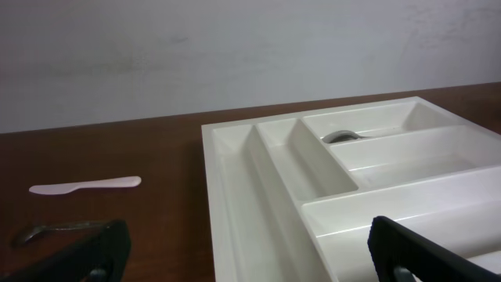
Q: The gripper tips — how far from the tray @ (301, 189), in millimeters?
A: About 279 millimeters.
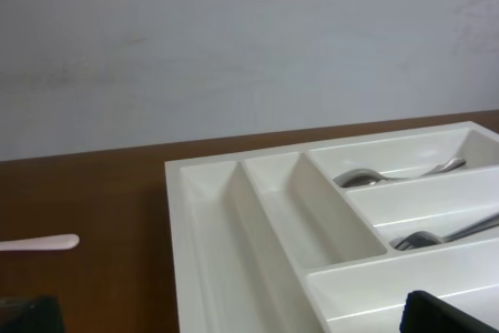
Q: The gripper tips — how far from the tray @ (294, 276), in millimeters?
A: About 186 millimeters.
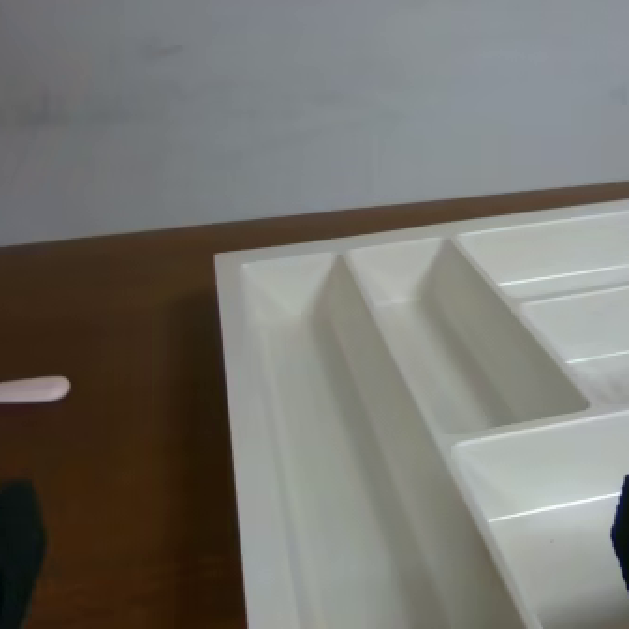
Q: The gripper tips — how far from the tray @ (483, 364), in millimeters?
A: About 303 millimeters.
